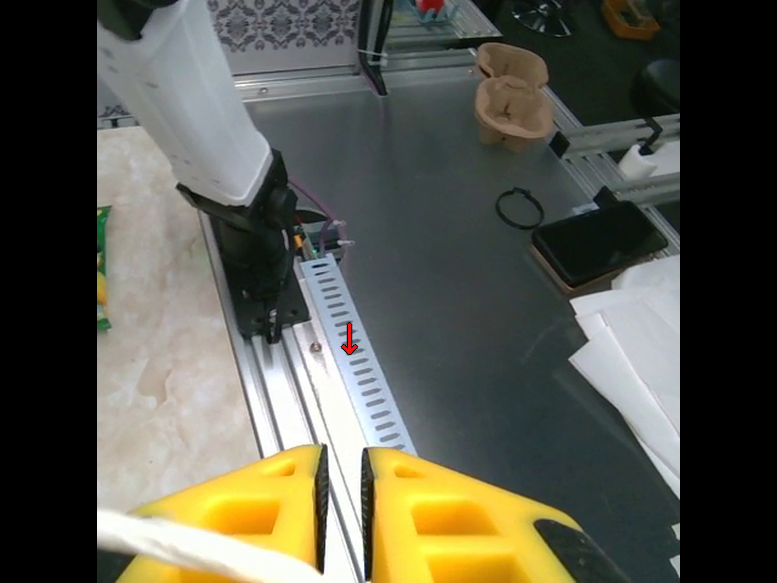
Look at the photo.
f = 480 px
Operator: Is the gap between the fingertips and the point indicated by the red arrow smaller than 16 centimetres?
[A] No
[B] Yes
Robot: [A]
